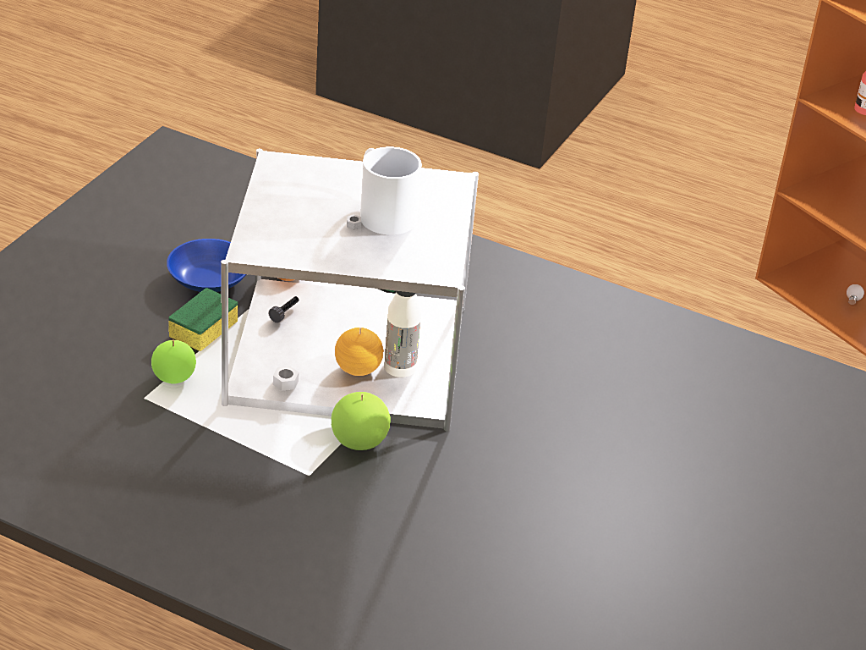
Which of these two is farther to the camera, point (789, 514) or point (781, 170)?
point (781, 170)

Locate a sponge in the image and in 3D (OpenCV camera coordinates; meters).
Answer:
(201,319), at (-0.336, -0.008, 2.527)

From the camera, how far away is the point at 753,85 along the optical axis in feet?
15.683

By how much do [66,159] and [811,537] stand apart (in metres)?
2.478

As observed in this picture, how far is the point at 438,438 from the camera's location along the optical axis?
2415 millimetres

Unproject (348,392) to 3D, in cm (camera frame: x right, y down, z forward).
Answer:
(-12.0, 9.5, 245.3)

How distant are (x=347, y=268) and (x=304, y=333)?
27.9 centimetres

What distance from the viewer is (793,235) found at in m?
4.049

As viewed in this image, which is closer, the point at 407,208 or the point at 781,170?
the point at 407,208

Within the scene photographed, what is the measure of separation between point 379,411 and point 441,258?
0.223 m

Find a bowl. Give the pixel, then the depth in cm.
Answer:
[201,264], 268.8 cm

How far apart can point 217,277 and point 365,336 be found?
32.9 cm

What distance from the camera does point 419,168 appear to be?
233.4cm

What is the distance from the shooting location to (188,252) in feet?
8.808

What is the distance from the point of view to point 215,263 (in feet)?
8.830

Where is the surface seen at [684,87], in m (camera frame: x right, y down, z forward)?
(0.685, -0.646, 4.742)

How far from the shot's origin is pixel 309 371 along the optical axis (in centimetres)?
248.4

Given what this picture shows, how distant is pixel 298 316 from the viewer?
101.70 inches

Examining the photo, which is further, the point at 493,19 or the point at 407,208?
the point at 493,19
